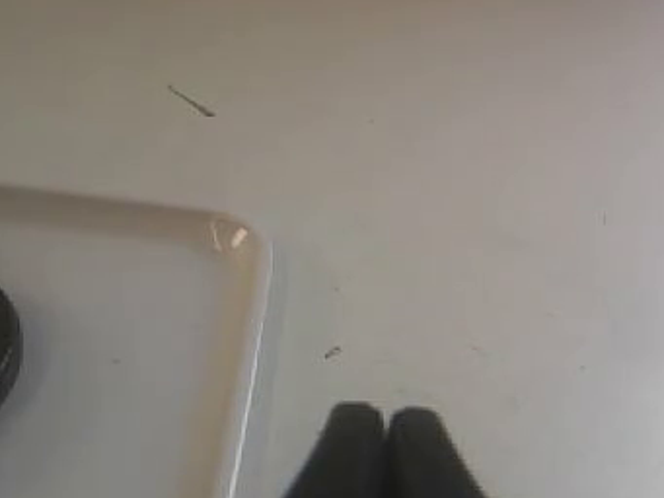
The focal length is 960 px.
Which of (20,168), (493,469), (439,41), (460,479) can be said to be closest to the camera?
(460,479)

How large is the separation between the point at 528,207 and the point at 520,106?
0.318 feet

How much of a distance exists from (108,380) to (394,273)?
12.8 centimetres

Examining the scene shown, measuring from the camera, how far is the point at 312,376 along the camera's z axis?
0.359 meters

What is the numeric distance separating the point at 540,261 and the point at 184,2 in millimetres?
293

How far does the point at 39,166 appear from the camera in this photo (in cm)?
44.5

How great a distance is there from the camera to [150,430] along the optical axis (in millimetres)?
332

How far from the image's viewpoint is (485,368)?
37.1cm

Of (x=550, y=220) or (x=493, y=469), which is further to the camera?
(x=550, y=220)

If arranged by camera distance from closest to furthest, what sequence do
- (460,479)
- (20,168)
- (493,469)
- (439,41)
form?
(460,479), (493,469), (20,168), (439,41)

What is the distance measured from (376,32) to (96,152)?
0.680 feet

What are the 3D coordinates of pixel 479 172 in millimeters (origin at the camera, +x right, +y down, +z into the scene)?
(74, -39, 477)

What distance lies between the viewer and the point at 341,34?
1.900 ft

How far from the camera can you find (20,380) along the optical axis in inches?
13.60

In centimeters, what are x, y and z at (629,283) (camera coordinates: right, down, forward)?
(13.2, 1.5, 41.9)

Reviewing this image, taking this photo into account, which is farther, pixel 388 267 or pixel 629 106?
pixel 629 106

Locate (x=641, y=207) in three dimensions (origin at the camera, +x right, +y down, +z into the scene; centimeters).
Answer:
(15.3, -2.1, 46.5)

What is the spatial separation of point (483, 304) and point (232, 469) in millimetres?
135

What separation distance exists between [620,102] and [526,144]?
0.272ft

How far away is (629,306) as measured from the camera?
0.407 metres

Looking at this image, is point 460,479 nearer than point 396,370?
Yes

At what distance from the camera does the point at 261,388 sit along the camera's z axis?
0.353 meters

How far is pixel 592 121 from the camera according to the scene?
0.526 meters
